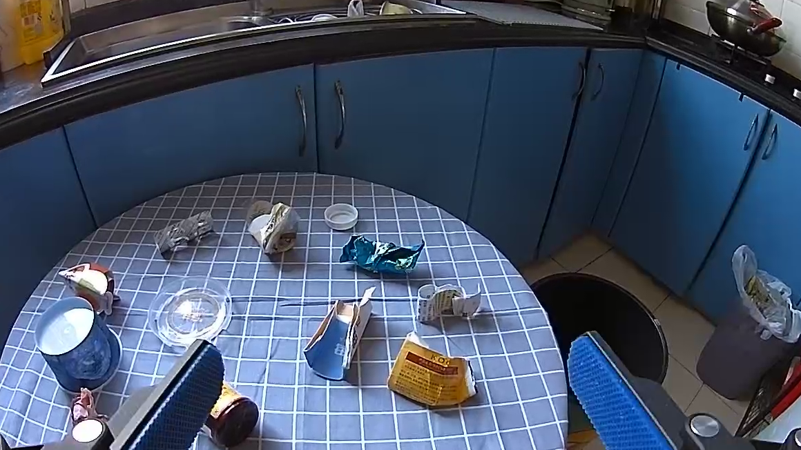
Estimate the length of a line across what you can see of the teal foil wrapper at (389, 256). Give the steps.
Physical span ≈ 7.9 cm
Edge pixels: (342, 252), (418, 260)
Apparent span = √((418 − 342)² + (260 − 252)²) = 76 px
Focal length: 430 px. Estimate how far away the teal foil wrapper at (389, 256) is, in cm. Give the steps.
Distance = focal length × physical span ÷ apparent span = 430 × 7.9 ÷ 76 = 44.7 cm
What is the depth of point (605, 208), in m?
1.434
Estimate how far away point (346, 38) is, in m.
0.599
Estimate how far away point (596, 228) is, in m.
1.493
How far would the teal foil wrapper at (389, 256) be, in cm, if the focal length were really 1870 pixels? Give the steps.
Distance = focal length × physical span ÷ apparent span = 1870 × 7.9 ÷ 76 = 194.4 cm
